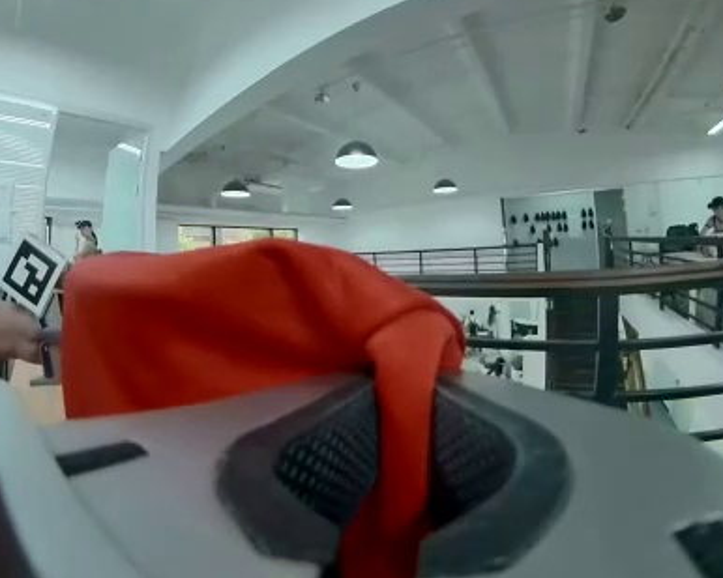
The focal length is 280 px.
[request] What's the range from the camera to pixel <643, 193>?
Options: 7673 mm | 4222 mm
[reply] 4222 mm
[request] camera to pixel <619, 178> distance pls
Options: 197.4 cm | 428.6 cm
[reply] 428.6 cm
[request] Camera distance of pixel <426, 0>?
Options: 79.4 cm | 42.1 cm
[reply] 79.4 cm
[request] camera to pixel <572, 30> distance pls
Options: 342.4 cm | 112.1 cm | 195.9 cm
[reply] 195.9 cm
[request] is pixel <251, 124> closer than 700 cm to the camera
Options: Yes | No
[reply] Yes
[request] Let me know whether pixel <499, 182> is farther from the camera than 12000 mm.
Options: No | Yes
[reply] No
